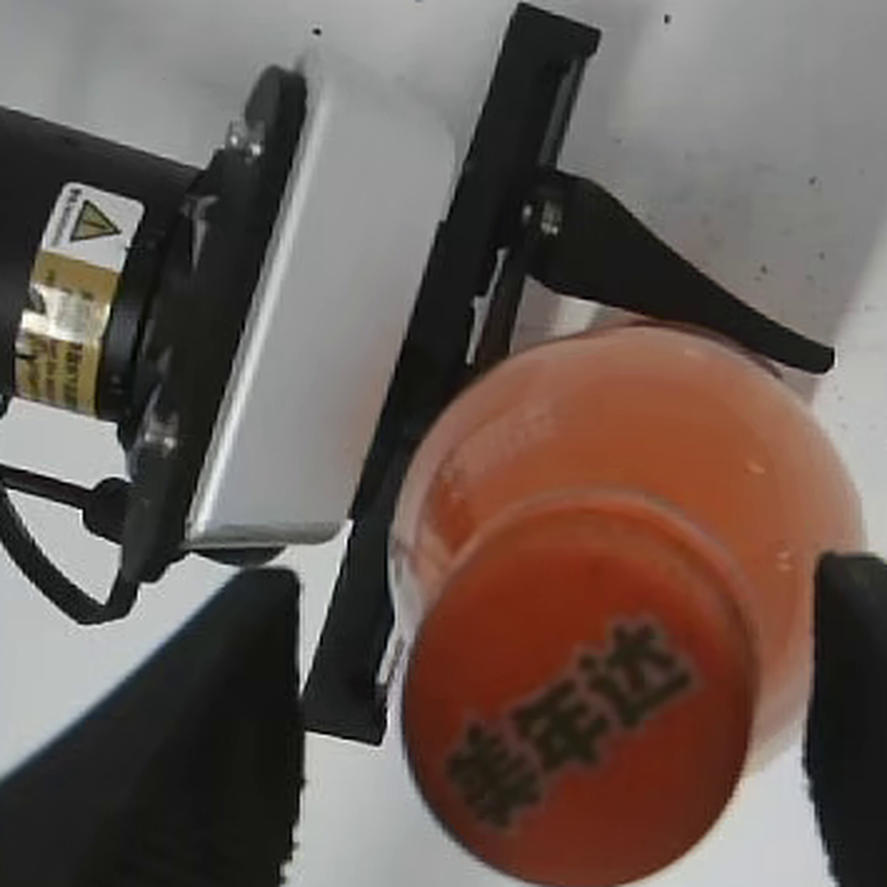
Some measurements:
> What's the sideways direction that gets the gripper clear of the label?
right
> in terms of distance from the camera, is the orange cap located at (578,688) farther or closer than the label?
closer
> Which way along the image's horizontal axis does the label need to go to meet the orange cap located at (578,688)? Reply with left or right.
right
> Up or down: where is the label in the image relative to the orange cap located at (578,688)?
up
